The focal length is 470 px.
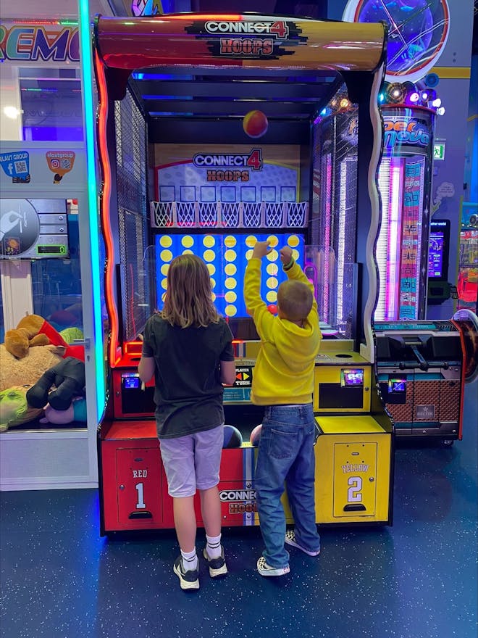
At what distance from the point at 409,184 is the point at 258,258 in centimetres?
329

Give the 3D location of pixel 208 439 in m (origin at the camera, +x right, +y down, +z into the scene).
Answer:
(-0.14, 0.56, 2.20)

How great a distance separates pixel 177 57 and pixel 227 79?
87 centimetres

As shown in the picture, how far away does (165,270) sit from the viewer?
3254 mm

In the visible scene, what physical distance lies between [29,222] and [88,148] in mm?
627

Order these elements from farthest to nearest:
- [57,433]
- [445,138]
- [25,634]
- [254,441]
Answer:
[445,138]
[57,433]
[254,441]
[25,634]

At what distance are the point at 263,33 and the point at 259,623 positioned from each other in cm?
282

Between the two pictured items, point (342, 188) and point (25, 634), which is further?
point (342, 188)

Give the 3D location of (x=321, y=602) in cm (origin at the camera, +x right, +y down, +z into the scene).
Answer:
(38, 129, 216)

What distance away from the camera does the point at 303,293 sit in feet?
7.22

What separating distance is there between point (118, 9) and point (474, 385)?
5.99 metres

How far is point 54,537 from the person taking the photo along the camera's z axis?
8.80 ft

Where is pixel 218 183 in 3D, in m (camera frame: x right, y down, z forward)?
(-0.16, -1.04, 3.63)

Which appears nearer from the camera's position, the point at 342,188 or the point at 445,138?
the point at 342,188

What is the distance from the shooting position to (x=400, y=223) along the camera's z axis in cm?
487

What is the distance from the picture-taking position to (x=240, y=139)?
11.8 feet

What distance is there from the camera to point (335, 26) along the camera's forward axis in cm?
249

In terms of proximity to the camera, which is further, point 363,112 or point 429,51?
point 429,51

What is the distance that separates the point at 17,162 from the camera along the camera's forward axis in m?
3.01

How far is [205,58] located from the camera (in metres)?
2.49

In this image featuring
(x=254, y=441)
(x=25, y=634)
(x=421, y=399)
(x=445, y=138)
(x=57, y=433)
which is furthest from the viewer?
(x=445, y=138)

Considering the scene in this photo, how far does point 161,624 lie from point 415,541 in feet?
4.82

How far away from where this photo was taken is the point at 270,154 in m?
3.64
